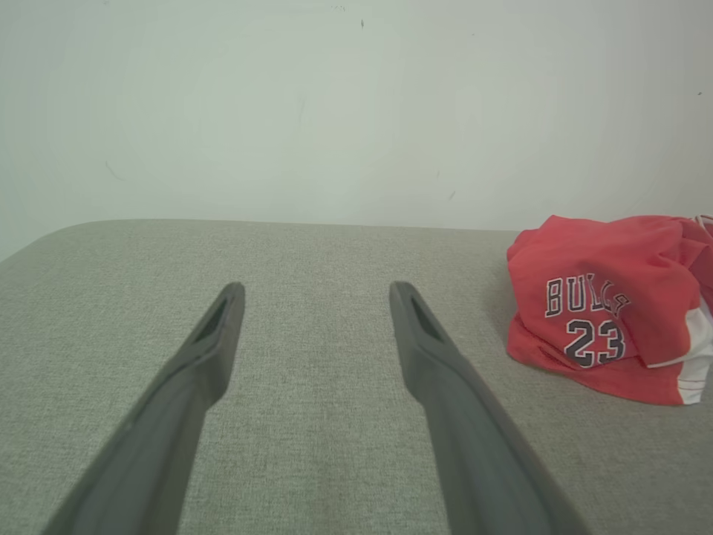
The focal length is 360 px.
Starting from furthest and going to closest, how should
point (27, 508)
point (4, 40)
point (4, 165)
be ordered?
point (4, 165), point (4, 40), point (27, 508)

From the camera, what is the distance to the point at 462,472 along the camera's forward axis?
0.064m

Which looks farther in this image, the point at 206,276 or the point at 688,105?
the point at 688,105

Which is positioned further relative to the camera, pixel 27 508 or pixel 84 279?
pixel 84 279

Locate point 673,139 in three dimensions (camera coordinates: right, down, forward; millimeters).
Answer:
(539, -218, 660)

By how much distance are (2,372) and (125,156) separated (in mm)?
451

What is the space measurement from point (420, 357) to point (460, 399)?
1.3cm

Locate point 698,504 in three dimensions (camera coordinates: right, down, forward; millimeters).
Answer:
(184, 127, 195)

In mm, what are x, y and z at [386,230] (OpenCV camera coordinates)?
(36, -46, 458)

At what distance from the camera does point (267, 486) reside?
17.4cm

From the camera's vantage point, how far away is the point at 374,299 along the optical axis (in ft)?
1.017

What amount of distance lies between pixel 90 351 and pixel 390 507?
0.220m

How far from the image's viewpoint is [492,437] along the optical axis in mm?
64

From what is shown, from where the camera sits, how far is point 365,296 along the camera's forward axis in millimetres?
313

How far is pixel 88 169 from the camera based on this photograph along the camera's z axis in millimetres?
548

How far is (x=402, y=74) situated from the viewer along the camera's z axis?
0.559 m

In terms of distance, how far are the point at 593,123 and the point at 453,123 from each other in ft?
0.772

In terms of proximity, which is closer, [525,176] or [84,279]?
[84,279]

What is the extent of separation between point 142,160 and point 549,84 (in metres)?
0.660

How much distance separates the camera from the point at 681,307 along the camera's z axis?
224 millimetres

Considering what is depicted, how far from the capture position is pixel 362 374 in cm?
23.8

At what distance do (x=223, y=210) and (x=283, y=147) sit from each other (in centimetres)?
15.1

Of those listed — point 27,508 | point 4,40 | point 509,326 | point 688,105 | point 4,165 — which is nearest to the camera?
point 27,508
